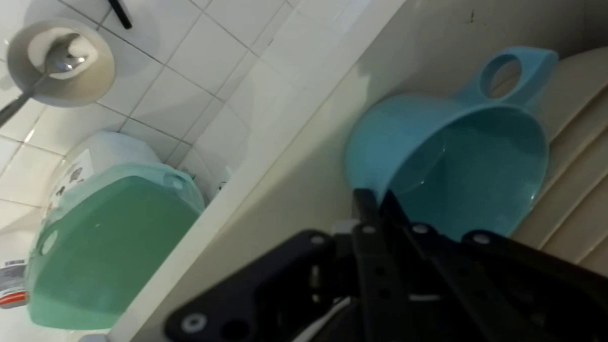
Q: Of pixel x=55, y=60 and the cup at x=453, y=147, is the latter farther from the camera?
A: no
